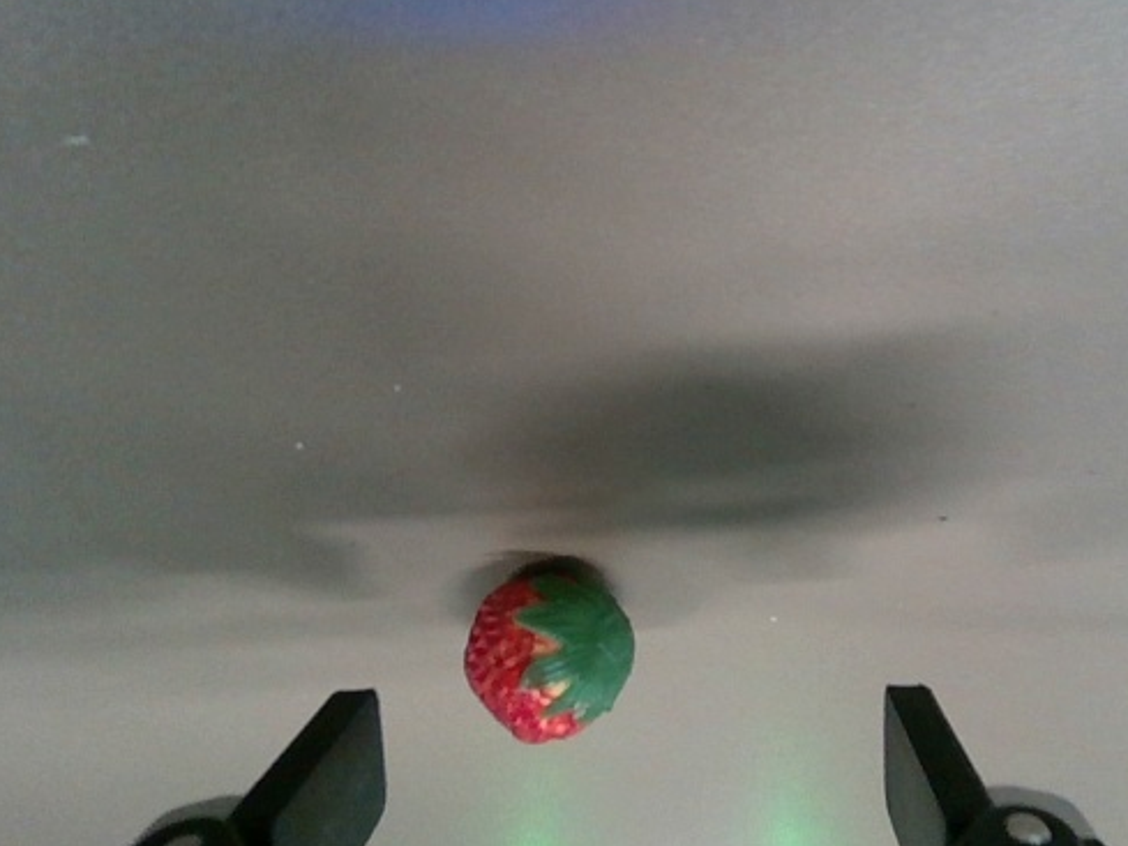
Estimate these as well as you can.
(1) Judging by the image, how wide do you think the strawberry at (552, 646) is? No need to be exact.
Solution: Looks like 3cm.
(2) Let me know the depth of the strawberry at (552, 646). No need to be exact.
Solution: 17cm, roughly.
